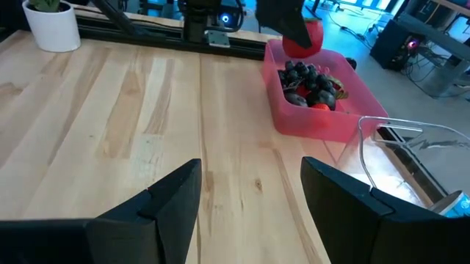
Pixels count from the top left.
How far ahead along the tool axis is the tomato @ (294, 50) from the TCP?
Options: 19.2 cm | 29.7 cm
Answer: 29.7 cm
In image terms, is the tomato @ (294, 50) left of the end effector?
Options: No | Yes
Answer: No
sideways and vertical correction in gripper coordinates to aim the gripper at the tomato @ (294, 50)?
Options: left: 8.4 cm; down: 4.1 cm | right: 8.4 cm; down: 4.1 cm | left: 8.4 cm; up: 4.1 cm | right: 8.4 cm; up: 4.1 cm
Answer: right: 8.4 cm; up: 4.1 cm
